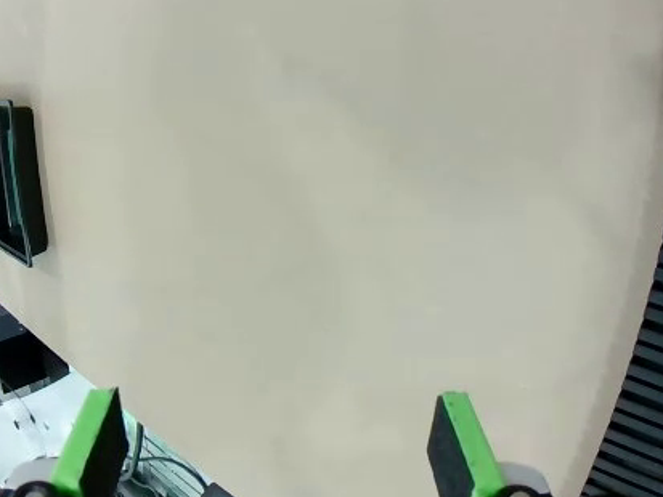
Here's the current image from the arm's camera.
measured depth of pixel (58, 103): 50 centimeters
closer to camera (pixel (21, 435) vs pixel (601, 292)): pixel (601, 292)
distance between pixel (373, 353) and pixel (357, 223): 8 centimeters
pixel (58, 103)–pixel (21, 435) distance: 56 centimeters
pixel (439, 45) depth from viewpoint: 25 centimeters
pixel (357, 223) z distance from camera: 31 centimeters
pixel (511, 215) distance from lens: 25 centimeters
